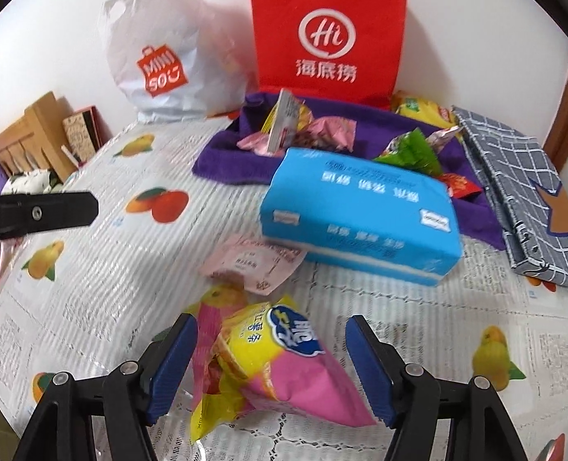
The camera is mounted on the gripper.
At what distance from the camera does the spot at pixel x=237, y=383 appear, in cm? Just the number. 9.8
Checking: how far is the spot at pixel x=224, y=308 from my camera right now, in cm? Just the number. 18.2
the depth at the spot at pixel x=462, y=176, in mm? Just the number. 269
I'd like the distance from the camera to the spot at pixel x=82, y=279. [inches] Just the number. 7.6
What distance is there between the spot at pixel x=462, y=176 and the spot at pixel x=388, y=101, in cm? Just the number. 17.1
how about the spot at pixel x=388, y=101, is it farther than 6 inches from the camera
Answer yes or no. Yes
